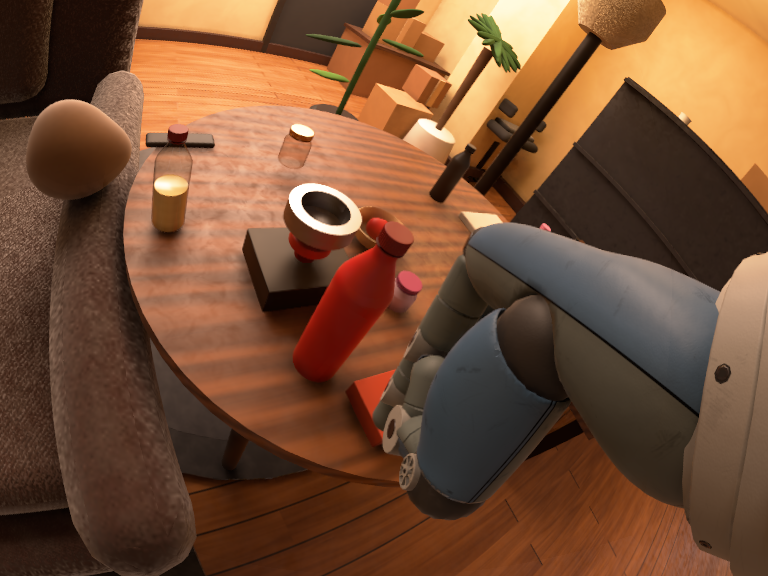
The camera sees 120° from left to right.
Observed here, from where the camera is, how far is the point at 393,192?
933 millimetres

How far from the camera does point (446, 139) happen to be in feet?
9.018

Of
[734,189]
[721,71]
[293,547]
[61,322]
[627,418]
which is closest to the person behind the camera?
[627,418]

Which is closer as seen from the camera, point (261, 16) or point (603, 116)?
point (603, 116)

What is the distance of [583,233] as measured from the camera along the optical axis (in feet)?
7.465

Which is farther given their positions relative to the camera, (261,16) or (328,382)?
(261,16)

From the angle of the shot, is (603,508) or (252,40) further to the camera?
(252,40)

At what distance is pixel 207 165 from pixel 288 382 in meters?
0.493

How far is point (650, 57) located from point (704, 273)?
6.641ft

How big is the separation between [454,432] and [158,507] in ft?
1.326

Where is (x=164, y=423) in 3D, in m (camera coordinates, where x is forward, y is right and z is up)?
(0.431, -0.311, -0.192)

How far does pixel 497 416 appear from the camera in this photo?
110 millimetres

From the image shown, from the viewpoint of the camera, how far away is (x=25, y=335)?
42.7 cm

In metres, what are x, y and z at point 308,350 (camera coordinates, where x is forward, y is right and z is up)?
(0.450, -0.095, -0.079)

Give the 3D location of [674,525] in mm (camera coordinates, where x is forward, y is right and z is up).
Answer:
(1671, 2129, -1741)

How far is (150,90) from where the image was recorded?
81.14 inches

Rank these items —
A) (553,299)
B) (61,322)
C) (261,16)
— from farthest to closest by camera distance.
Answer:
(261,16) → (61,322) → (553,299)

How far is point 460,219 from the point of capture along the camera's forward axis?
1.007 m

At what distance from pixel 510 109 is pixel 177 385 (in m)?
2.962

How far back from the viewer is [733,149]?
177.5cm

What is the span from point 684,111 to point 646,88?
40.2 centimetres

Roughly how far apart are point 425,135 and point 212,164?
92.79 inches

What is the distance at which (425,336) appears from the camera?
0.707ft
